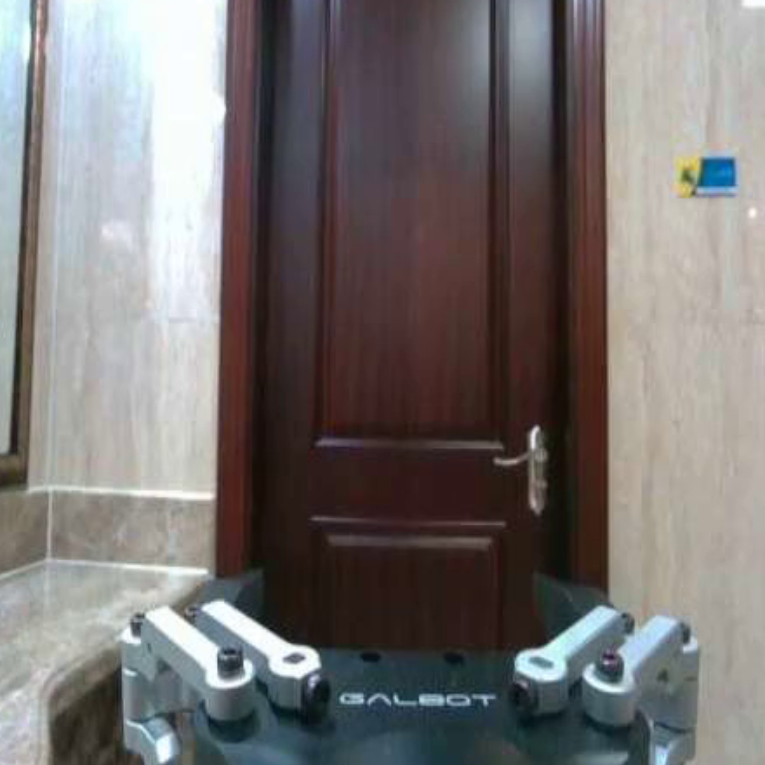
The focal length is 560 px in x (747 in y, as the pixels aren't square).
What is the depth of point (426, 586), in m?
1.26
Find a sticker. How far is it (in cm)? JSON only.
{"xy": [701, 176], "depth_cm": 119.4}
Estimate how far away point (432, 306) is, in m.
1.29
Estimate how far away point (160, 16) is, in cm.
126.1
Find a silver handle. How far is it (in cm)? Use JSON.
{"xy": [534, 458], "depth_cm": 124.6}
